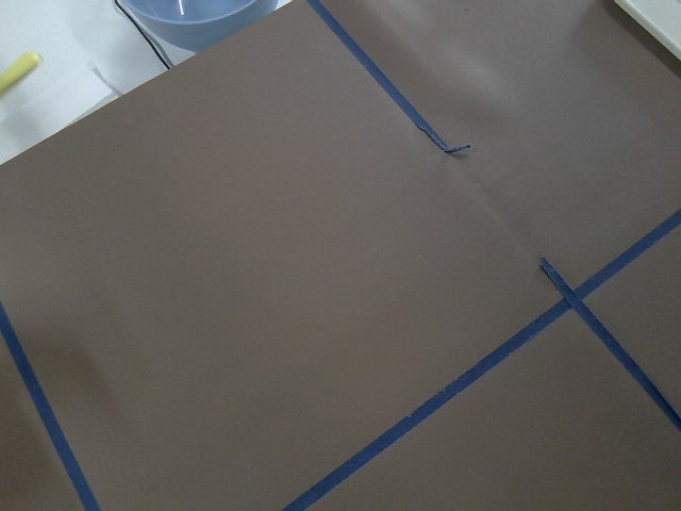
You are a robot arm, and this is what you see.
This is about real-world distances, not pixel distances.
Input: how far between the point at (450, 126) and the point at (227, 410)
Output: roughly 31.9 centimeters
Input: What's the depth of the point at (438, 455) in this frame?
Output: roughly 37.7 centimeters
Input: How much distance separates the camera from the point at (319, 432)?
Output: roughly 38.4 centimeters
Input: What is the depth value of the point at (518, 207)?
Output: roughly 43.7 centimeters
